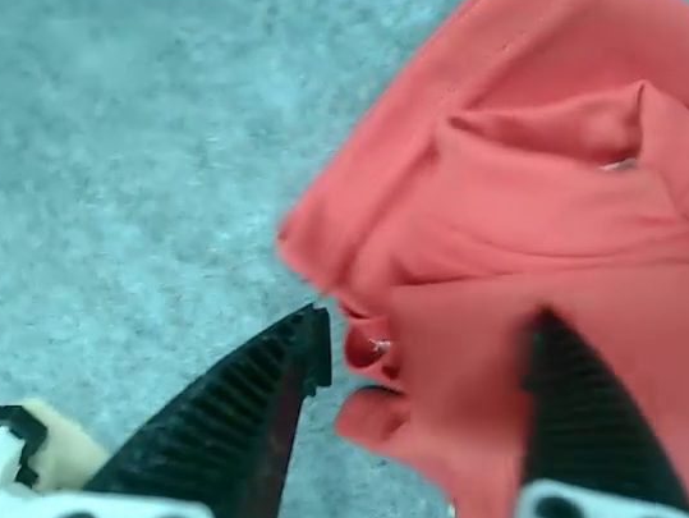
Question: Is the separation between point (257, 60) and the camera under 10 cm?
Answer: No.

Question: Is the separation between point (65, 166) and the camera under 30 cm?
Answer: Yes.

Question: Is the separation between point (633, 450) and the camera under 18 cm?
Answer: Yes.

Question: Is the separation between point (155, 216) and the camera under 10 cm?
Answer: No.

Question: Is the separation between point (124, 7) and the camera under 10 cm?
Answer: No.

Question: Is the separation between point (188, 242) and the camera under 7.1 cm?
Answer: No.

